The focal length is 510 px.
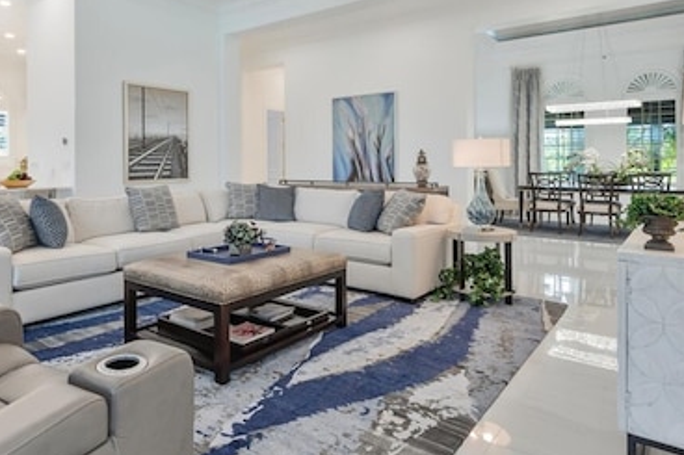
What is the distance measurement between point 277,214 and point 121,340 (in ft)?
7.85

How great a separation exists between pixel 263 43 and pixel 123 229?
4.79 metres

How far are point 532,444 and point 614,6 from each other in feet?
17.1

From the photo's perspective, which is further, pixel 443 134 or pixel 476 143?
pixel 443 134

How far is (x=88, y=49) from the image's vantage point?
484 centimetres

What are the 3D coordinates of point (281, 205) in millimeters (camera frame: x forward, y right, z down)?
(5172, -648, -244)

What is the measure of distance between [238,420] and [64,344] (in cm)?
140

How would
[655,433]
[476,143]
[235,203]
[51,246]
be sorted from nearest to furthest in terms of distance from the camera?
1. [655,433]
2. [51,246]
3. [476,143]
4. [235,203]

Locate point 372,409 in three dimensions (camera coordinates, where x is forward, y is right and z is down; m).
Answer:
(2.42, 0.11, 0.79)

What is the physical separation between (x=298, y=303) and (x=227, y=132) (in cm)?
362

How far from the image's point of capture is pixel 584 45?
931cm

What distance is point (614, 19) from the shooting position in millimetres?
8122

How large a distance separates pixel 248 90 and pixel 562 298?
20.1ft

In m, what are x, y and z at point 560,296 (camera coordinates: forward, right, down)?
(4.54, 1.71, 0.51)

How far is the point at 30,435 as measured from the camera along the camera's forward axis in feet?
3.11

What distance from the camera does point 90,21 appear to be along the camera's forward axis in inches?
189

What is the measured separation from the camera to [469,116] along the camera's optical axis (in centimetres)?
658

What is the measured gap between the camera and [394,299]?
415cm

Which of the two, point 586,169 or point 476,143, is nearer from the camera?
point 476,143

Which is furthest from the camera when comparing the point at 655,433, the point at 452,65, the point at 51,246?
the point at 452,65

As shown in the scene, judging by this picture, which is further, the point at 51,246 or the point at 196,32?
the point at 196,32

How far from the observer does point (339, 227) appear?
489 centimetres

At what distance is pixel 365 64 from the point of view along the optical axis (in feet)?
23.9
